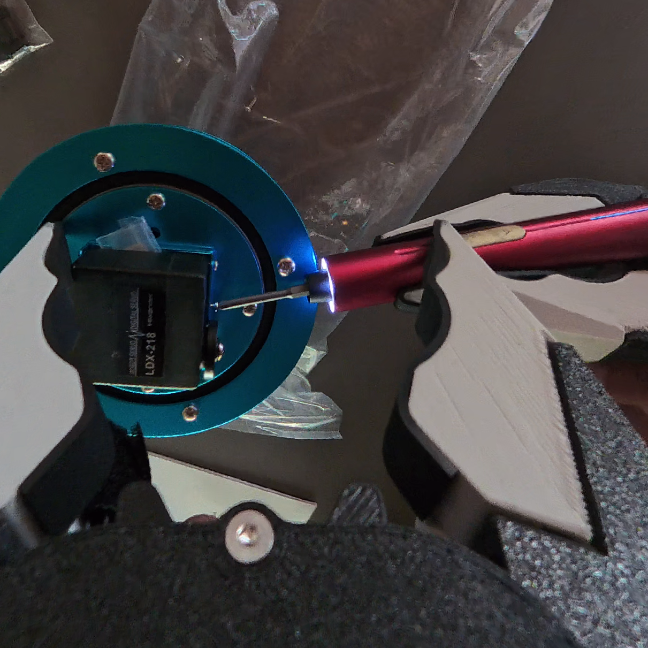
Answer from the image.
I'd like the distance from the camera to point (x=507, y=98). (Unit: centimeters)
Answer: 21.5
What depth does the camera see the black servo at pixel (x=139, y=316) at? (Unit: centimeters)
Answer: 12.7
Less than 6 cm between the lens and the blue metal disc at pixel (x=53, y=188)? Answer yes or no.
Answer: no
